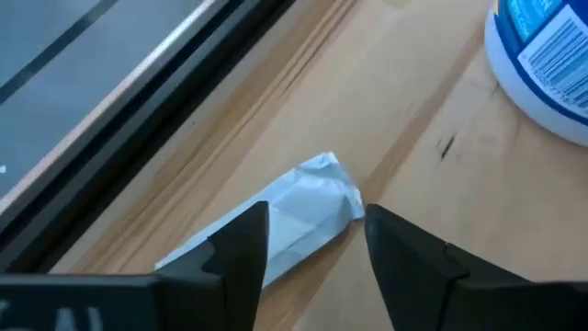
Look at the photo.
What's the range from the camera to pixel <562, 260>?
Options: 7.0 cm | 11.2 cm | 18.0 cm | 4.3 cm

11.2 cm

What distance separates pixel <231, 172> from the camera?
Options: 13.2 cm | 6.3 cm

13.2 cm

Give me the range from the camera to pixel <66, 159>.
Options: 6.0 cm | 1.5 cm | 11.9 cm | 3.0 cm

11.9 cm

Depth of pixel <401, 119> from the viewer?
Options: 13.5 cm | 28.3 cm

13.5 cm

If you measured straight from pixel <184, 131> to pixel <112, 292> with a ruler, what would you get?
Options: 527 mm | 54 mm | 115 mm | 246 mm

115 mm

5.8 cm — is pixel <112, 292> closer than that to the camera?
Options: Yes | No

Yes

